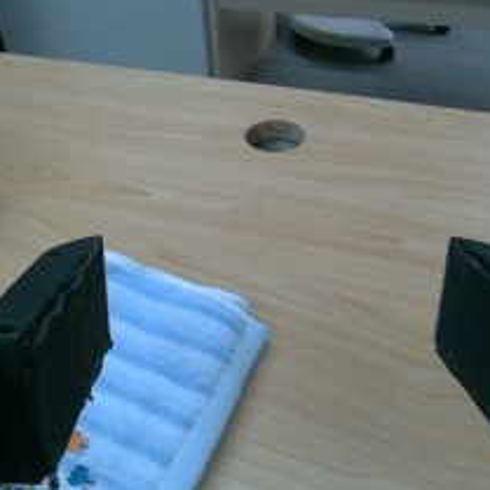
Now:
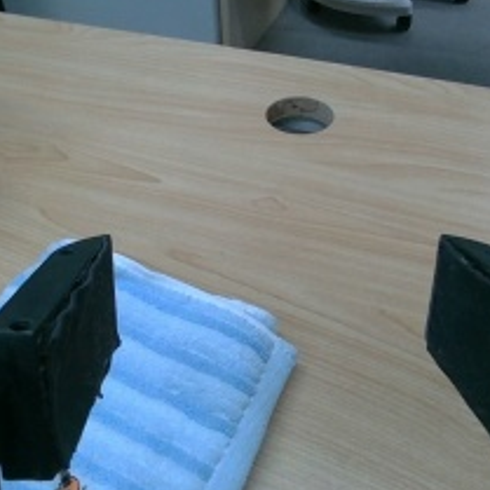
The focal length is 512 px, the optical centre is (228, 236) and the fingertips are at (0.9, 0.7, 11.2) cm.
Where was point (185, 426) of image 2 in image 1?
[171, 389]
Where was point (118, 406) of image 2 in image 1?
[114, 375]
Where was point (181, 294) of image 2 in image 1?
[168, 284]
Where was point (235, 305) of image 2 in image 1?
[214, 292]
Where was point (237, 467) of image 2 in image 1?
[216, 420]
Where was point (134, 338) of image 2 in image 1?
[128, 322]
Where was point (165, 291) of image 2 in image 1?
[154, 282]
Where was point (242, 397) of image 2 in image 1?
[220, 364]
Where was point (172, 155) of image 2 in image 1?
[161, 173]
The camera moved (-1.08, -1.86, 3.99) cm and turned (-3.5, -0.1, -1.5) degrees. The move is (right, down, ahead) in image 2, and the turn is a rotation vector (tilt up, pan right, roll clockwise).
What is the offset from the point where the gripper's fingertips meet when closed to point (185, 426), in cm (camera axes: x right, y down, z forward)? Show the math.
In image 1: (171, 389)
Lens distortion: small
With the camera's turn undone = (171, 389) rotated by (3.5, 0.1, 1.5) degrees = (169, 354)
Shift in y = 354 - 426 = -72 px
Pixels from centre = 354 - 236 = 118 px
Depth = (focal length * move down - pixels from centre * move ahead) / shift = (512 * (-1.86) - 118 * 3.99) / (-72) = (-952.32 - 470.82) / (-72) = -1423.14 / (-72) = 19.8 cm
Right of the camera = (x - centre x) * depth / focal length = (185 - 228) * 19.8 / 512 = -1.7 cm
Down from the camera = (y - centre y) * depth / focal length = (426 - 236) * 19.8 / 512 = 7.3 cm
Offset = (right, down, depth) - fingertips = (-1.7, 7.3, 19.8) - (0.9, 0.7, 11.2) = (-2.6, 6.6, 8.6) cm
Would the fingertips close on that exact spot? no
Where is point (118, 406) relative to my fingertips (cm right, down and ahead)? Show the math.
In image 1: (114, 375)
Lens distortion: small
With the camera's turn undone = (114, 375) rotated by (3.5, 0.1, 1.5) degrees = (113, 339)
Shift in y = 339 - 406 = -67 px
Pixels from centre = 339 - 236 = 103 px
Depth = (focal length * move down - pixels from centre * move ahead) / shift = (512 * (-1.86) - 103 * 3.99) / (-67) = (-952.32 - 410.97) / (-67) = -1363.29 / (-67) = 20.3 cm
Right of the camera = (x - centre x) * depth / focal length = (118 - 228) * 20.3 / 512 = -4.4 cm
Down from the camera = (y - centre y) * depth / focal length = (406 - 236) * 20.3 / 512 = 6.7 cm
Offset = (right, down, depth) - fingertips = (-4.4, 6.7, 20.3) - (0.9, 0.7, 11.2) = (-5.3, 6.0, 9.1) cm
Would the fingertips close on that exact spot? no
